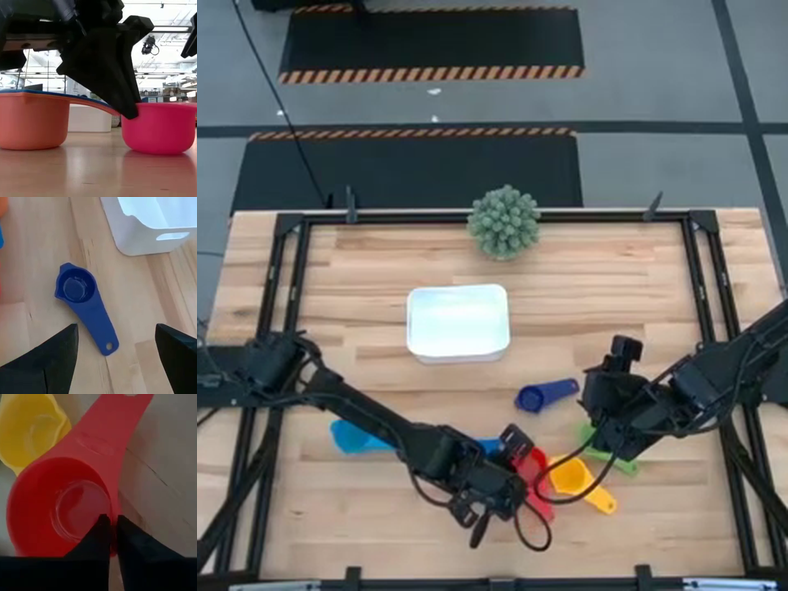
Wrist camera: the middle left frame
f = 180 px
Figure out whether the small dark blue cup @ (78, 289) lies left or right of the hand.

left

Along the approach direction, how far is the small dark blue cup @ (78, 289) past the fingertips?

15.2 centimeters

